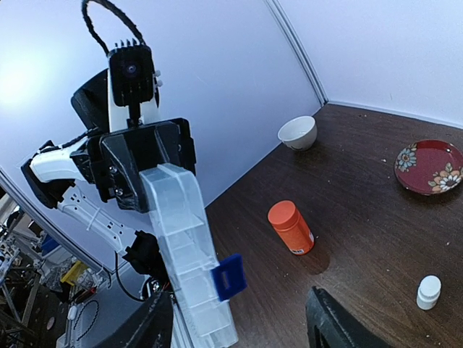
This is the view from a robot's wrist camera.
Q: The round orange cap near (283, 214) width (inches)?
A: I'd put it at 2.0 in.
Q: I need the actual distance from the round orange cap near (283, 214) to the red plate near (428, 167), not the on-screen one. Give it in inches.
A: Roughly 12.7 in.
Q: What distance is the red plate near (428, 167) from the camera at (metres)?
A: Close to 0.391 m.
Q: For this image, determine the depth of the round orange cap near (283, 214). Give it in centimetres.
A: Somewhere near 40.4 cm.
